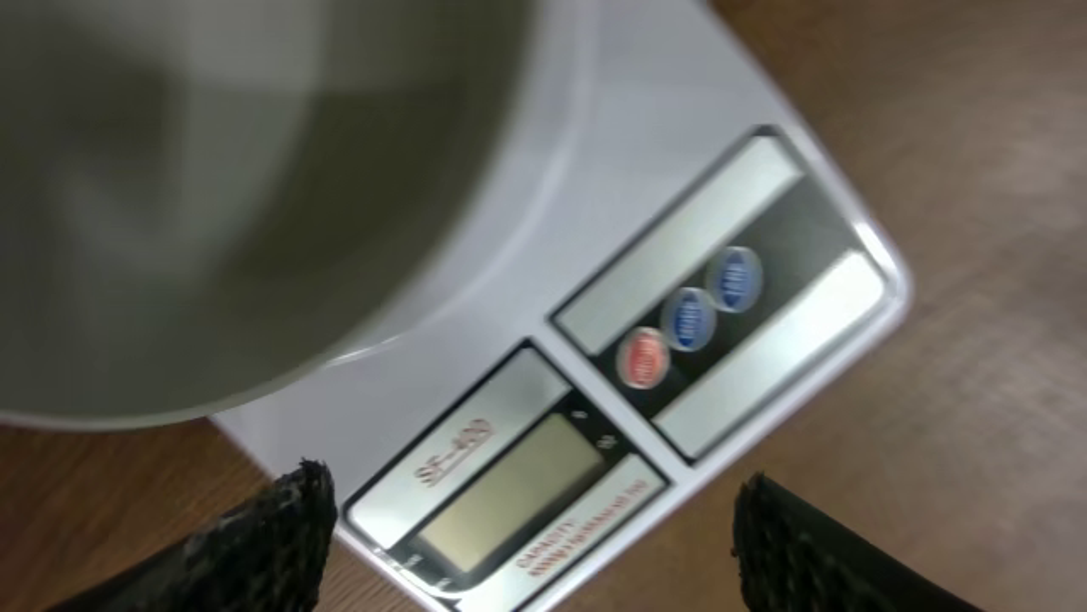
Prompt: what is distance of the scale located at (590, 356) to the camera
Response: The scale located at (590, 356) is at a depth of 0.135 m.

Prompt: How far off is the scale located at (590, 356) from the red button located at (642, 359)?
Response: From the red button located at (642, 359) to the scale located at (590, 356) it is 0.013 m.

Prompt: Set the gripper width for the red button located at (642, 359): how wide is it?
Response: For the red button located at (642, 359), the width is 0.013 m.

